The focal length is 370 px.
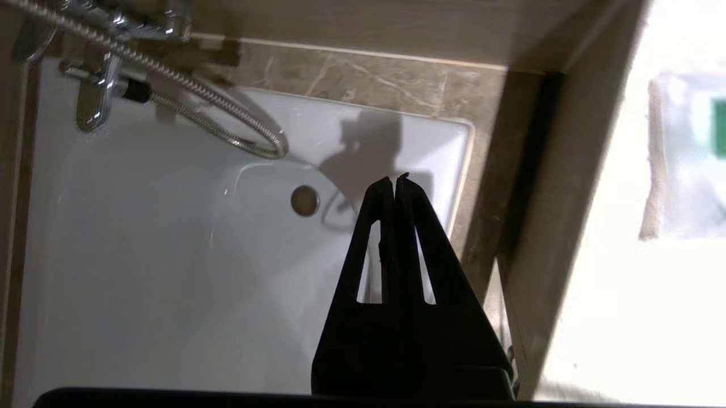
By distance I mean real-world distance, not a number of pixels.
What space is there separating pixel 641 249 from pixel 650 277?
0.053 feet

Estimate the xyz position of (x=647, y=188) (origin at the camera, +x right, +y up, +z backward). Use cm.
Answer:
(15.2, 1.3, -19.6)

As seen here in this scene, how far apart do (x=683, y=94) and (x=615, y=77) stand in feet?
0.117

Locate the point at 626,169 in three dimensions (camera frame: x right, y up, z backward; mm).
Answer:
(142, 23, -198)

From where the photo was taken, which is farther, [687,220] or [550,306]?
[550,306]

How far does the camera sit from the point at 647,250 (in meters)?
0.199

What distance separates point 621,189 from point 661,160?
23mm

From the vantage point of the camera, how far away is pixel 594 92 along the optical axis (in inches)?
9.32

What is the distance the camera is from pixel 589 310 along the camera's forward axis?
211mm

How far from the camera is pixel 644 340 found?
8.03 inches

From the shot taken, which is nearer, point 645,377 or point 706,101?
point 706,101

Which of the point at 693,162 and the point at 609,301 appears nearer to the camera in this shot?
the point at 693,162

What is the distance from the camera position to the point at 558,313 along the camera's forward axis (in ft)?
0.712

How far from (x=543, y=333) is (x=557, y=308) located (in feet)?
0.074

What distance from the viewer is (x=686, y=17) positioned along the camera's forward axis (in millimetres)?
186

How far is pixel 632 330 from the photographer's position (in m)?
0.205

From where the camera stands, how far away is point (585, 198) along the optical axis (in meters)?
0.213

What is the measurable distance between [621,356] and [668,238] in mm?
71

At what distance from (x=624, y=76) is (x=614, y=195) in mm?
64

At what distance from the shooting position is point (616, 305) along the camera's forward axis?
0.678 ft

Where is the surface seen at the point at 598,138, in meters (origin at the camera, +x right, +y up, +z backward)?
(0.136, 0.043, -0.212)
